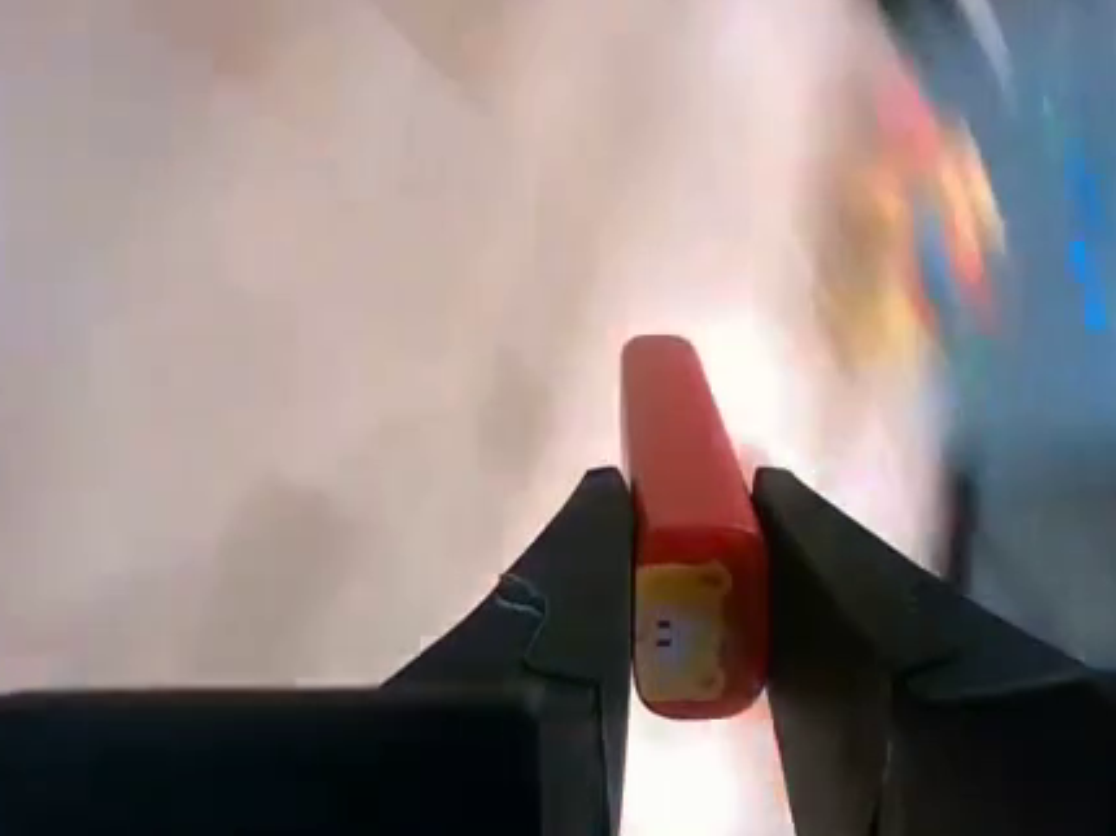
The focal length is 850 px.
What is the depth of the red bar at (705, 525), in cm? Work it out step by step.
True size ≈ 1.3 cm
Opposite edges: (637, 529), (759, 523)
Size in the image = √((759 - 637)² + (529 - 523)²) = 122 px
Depth = focal length × true size / size in the image = 850 × 1.3 / 122 = 9.1 cm
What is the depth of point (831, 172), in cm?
45.4
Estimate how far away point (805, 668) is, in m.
0.079
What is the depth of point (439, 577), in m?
0.240
